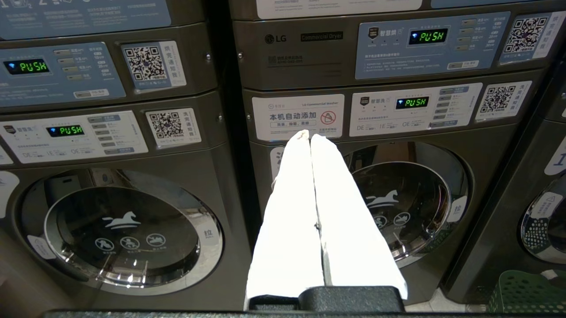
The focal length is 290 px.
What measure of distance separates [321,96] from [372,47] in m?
0.130

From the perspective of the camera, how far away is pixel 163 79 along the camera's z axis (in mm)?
564

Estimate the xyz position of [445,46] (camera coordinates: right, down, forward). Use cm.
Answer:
(30.9, -22.1, 54.5)

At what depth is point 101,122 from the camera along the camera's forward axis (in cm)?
59.8

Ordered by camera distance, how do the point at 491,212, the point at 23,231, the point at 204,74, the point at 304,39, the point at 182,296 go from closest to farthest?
the point at 304,39 < the point at 204,74 < the point at 23,231 < the point at 491,212 < the point at 182,296

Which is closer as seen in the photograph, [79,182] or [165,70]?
[165,70]

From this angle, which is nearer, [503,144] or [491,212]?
[503,144]

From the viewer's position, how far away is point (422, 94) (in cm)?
60.5

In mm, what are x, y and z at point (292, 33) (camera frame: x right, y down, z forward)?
(18, -232, 520)

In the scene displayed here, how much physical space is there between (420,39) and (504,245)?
0.803 metres

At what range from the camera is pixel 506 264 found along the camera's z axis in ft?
3.290

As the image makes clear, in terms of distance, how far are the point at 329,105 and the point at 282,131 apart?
11.7 cm

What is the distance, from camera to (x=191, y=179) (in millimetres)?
721

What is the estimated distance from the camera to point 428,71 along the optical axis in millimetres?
575

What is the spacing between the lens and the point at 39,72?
527 millimetres

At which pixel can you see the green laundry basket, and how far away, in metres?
[522,293], 1.005 metres

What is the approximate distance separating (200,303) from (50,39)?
0.910 metres

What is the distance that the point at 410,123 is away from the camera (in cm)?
64.6
